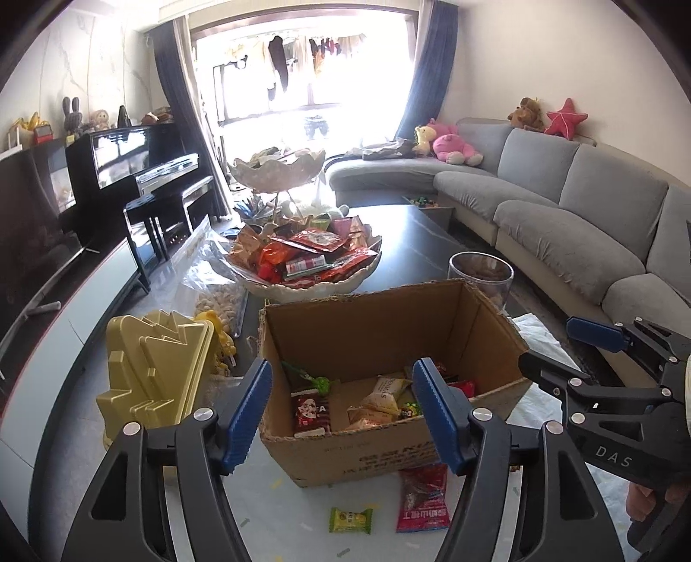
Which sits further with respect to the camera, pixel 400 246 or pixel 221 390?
pixel 400 246

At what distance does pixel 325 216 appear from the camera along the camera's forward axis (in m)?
0.551

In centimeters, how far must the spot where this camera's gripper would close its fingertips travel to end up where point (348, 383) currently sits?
23.4

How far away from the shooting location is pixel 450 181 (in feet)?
4.850

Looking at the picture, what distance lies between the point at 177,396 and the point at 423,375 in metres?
0.242

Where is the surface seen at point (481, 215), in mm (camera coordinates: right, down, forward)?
(738, -418, 1222)

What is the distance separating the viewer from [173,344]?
24.5 cm

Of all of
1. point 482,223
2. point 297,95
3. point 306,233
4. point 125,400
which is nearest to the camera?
point 125,400

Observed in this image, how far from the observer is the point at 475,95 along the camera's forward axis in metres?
1.869

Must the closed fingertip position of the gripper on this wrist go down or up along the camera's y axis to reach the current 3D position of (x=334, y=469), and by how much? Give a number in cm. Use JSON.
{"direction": "down", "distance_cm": 12.0}

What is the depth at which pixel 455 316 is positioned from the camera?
31.2cm

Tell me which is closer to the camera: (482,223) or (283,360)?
(283,360)

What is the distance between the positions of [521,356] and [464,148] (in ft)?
7.578

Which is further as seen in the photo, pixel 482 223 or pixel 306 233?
pixel 482 223

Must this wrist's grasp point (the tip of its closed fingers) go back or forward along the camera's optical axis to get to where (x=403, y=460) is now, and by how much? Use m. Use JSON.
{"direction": "forward", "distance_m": 0.085}

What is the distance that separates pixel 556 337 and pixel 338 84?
3.702 metres

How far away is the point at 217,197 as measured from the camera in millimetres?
2135

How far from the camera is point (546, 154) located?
1173 mm

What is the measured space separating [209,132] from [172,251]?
124.6 centimetres

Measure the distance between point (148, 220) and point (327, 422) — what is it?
2007 mm

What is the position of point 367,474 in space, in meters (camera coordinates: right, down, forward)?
(0.027, 0.186, 0.229)

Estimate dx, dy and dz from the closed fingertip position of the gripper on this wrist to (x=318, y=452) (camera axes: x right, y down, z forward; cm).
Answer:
(-1.7, 7.8, 3.5)

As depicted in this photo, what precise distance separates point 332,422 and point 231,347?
214mm

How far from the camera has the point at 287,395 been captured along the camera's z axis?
29.5cm

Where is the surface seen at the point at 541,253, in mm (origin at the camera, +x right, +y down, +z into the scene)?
(792, -160, 831)

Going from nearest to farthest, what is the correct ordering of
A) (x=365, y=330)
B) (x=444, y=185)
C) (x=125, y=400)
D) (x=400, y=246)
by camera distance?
(x=125, y=400)
(x=365, y=330)
(x=400, y=246)
(x=444, y=185)

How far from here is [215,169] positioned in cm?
205.2
